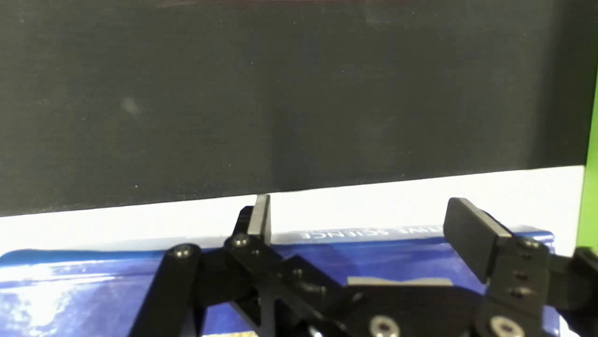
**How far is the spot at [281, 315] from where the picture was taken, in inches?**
roughly 3.8 in

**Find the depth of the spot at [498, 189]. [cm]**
roughly 22.1 cm

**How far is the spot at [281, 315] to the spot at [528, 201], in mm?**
roughly 202 mm

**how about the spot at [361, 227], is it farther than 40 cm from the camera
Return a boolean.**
false

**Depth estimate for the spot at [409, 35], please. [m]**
roughly 0.205 m

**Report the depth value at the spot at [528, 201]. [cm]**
roughly 22.4 cm

